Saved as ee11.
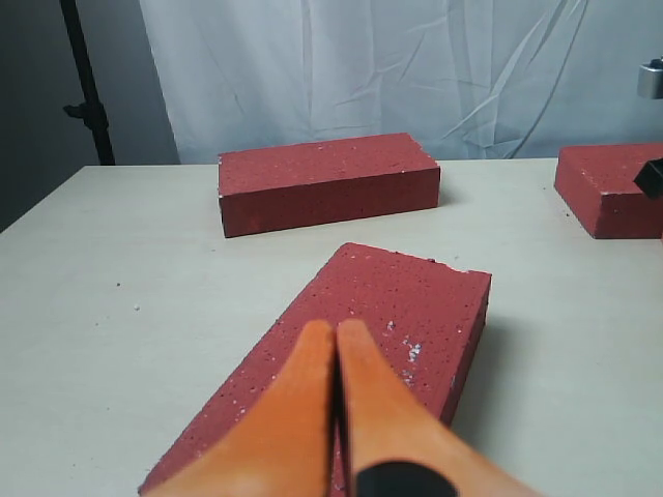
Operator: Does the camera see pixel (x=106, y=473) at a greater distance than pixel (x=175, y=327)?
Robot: No
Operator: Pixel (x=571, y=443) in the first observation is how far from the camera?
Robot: Approximately 31.1 cm
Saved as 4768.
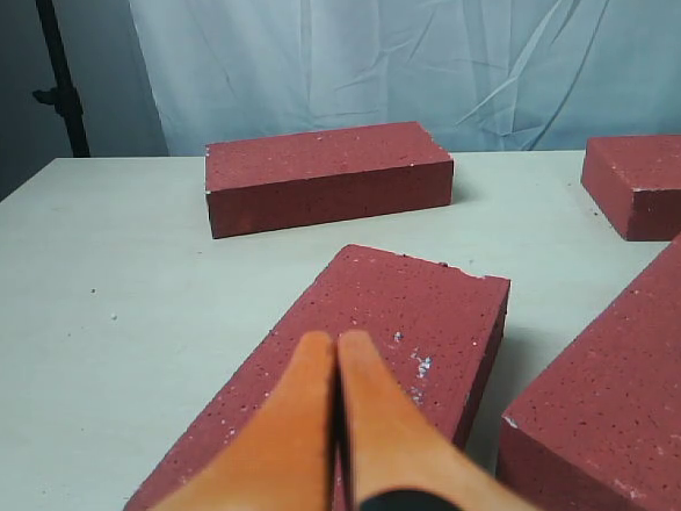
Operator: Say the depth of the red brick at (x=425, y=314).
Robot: Approximately 35.7 cm
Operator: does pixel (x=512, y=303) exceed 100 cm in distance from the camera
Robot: No
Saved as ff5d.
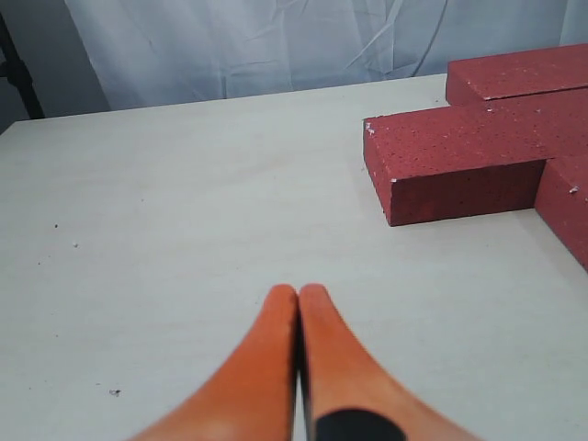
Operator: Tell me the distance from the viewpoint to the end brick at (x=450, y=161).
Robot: Approximately 39.0 cm
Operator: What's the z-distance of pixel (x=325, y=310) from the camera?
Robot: Approximately 9.9 cm
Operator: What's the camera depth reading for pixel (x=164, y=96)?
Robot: Approximately 74.3 cm
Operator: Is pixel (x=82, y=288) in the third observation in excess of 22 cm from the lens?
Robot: Yes
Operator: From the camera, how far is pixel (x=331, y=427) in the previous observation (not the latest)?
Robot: Approximately 9.3 cm
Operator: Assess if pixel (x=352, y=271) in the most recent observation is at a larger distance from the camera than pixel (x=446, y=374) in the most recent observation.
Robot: Yes
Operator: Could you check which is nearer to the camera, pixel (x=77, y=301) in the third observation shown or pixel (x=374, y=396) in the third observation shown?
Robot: Pixel (x=374, y=396) in the third observation shown
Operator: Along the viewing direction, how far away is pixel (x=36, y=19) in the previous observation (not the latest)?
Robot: Approximately 72.1 cm
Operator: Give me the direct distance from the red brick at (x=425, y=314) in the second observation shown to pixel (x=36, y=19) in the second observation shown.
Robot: Approximately 66.8 cm
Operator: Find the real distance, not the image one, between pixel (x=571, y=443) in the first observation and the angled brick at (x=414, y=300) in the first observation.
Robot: Approximately 12.5 cm
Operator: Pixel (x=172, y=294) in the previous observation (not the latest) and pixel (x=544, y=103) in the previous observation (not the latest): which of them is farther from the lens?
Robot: Pixel (x=544, y=103) in the previous observation (not the latest)
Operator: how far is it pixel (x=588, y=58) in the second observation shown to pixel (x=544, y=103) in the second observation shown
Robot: Approximately 6.7 cm
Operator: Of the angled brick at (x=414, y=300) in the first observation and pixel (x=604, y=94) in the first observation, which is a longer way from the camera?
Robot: Pixel (x=604, y=94) in the first observation
